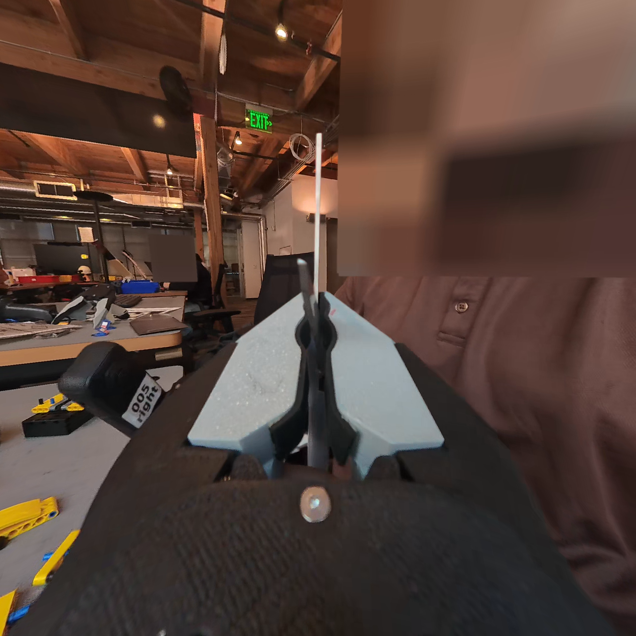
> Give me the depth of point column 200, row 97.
Point column 200, row 97 sits about 11.0 ft away.
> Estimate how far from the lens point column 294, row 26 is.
The camera is 9.3 ft from point column 294, row 26.
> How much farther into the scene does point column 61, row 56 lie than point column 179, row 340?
Around 6.9 ft, I think.
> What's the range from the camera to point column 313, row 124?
It's about 13.3 ft away.
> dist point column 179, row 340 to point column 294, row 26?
The distance is about 12.5 ft.
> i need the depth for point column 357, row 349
Depth: 0.3 ft.
